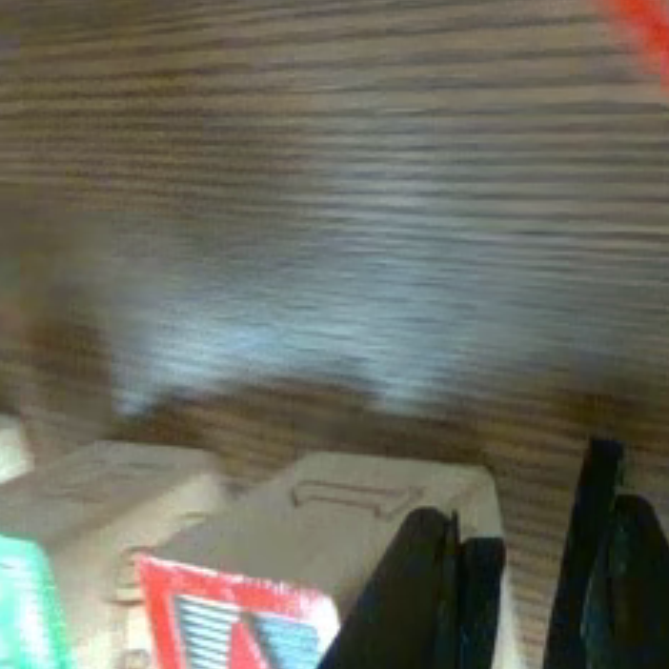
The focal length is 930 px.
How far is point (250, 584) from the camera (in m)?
0.100
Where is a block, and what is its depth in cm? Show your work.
Location: (253, 581)
Endpoints: (162, 666), (484, 470)
Apparent size = √((484 − 162)² + (666 − 470)²) = 377 px
Real size ≈ 4.4 cm
Depth = focal length × real size ÷ apparent size = 930 × 4.4 ÷ 377 = 10.9 cm
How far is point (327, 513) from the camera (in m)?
0.112
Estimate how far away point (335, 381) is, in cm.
12.6
